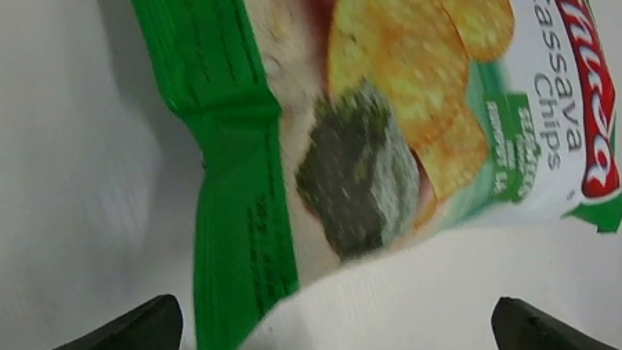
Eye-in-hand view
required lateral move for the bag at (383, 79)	right
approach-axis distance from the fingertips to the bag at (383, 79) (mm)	83
